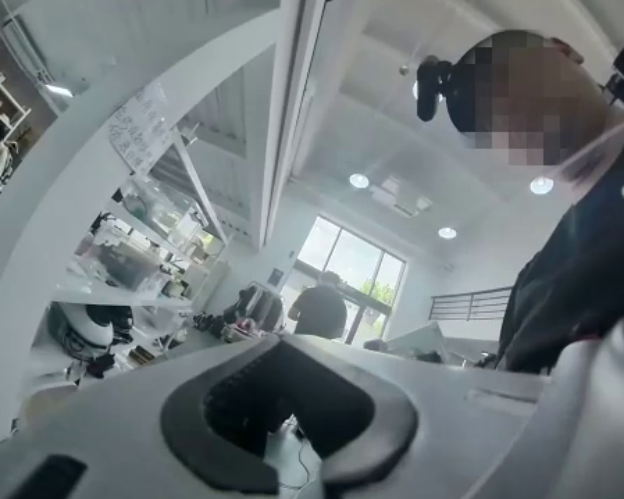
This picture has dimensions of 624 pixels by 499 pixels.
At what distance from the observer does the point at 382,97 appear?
3647mm

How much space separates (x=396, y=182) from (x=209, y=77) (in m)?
5.51

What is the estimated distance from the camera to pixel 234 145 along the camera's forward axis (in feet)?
7.65

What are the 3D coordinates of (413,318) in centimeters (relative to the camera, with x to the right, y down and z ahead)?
(334.3, 225.7, 662.1)

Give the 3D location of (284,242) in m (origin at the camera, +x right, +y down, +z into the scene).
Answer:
(-0.807, -0.202, 6.114)

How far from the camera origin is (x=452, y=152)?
4097mm

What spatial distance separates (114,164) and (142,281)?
1.05m

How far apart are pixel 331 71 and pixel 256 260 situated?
492.4cm

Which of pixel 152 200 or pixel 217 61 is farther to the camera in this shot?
pixel 152 200

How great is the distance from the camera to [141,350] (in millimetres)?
1609

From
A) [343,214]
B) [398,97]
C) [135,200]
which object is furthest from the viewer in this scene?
[343,214]

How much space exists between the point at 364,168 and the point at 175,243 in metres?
5.20

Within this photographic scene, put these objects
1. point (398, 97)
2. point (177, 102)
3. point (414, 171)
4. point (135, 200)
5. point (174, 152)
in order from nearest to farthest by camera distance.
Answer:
point (177, 102) < point (174, 152) < point (135, 200) < point (398, 97) < point (414, 171)

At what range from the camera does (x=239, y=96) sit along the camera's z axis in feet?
5.60

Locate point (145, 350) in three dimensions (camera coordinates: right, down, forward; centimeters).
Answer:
(-166.7, 109.8, 163.9)

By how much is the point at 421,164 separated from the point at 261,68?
4.72 meters

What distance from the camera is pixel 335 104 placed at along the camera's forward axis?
4.10 metres

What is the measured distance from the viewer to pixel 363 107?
13.050ft

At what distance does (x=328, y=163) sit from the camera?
18.742 feet

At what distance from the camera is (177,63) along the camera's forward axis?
1.461 feet

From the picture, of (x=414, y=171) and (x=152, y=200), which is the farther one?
(x=414, y=171)

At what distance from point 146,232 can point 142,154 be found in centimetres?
52.7

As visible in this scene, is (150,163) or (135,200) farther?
(135,200)
